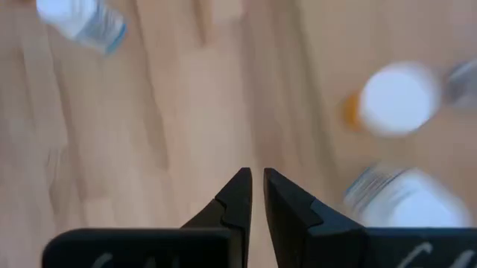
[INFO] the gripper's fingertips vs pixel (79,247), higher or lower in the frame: higher
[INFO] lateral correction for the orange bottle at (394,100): right
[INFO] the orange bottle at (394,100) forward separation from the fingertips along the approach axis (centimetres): 6
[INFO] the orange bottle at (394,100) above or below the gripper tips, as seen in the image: above
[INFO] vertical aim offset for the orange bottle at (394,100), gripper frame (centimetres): up: 2
